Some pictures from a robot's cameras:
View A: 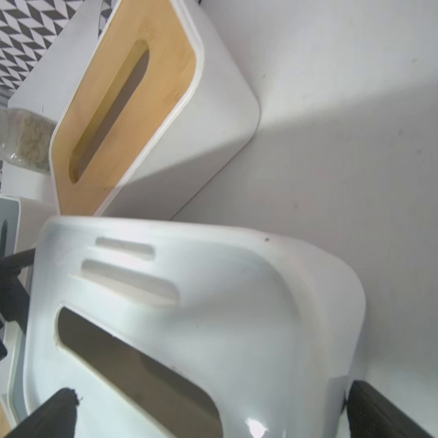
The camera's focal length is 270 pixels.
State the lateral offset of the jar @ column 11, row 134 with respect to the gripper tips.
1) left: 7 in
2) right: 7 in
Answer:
1) left: 7 in
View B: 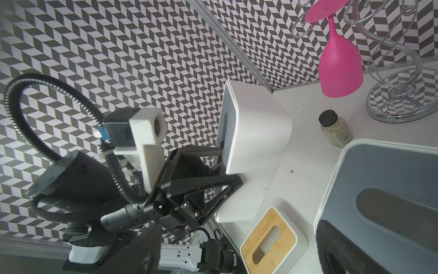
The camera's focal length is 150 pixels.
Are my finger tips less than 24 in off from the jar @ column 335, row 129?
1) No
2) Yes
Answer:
2) Yes
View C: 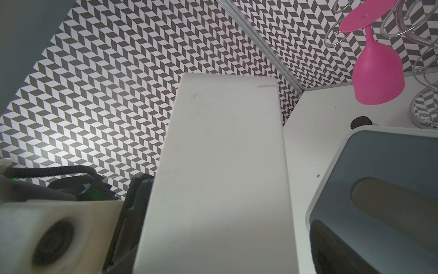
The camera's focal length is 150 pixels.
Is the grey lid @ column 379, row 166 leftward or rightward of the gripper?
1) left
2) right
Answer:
2) right
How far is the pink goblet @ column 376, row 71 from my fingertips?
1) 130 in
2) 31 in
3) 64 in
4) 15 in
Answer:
4) 15 in
